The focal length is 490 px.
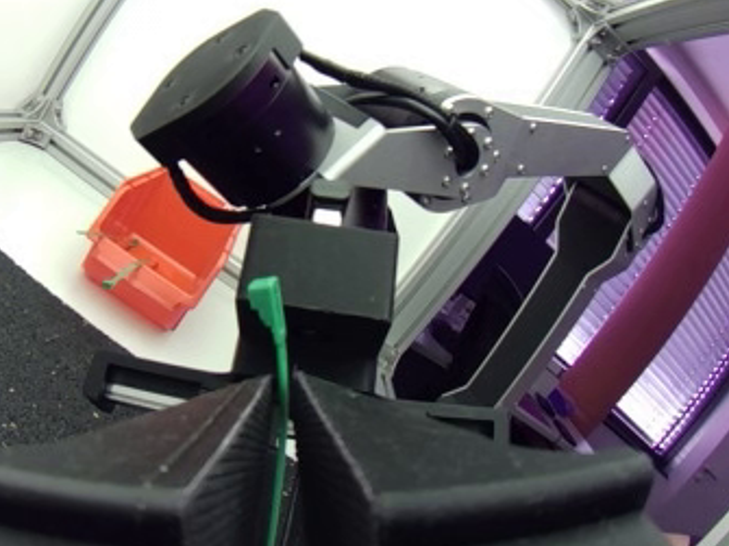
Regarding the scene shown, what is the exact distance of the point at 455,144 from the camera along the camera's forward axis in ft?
0.741

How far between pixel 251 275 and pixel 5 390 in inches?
11.36

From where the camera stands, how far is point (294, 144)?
0.556 ft

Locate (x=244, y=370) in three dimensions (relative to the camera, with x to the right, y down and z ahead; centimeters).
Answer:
(-4.0, 3.4, 16.3)

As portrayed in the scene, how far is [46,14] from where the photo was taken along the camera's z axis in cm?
55.3

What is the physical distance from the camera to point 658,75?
2.389m

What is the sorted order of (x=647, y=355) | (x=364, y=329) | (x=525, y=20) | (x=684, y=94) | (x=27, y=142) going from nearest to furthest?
(x=364, y=329)
(x=27, y=142)
(x=525, y=20)
(x=647, y=355)
(x=684, y=94)

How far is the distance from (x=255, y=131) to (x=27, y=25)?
659 millimetres

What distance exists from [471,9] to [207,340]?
674 millimetres

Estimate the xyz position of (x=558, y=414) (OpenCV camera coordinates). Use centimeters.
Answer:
(83.9, 59.6, 193.6)

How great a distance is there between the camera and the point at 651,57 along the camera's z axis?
236.6 cm

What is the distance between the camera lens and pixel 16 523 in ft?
0.108

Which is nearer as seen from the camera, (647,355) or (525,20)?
(525,20)

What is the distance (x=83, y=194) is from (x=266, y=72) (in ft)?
2.174

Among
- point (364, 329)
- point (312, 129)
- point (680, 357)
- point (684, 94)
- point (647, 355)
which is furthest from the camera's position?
point (680, 357)

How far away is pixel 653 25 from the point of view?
606mm

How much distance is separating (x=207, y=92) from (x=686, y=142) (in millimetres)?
3335

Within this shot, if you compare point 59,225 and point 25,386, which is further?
point 59,225

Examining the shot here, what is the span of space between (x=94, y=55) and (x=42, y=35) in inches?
4.72

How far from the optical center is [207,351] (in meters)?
0.571

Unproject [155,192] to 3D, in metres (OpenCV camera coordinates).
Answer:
(-0.297, -0.116, 0.655)

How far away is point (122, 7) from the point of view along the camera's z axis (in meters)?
0.678

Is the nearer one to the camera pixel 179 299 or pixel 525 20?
pixel 179 299
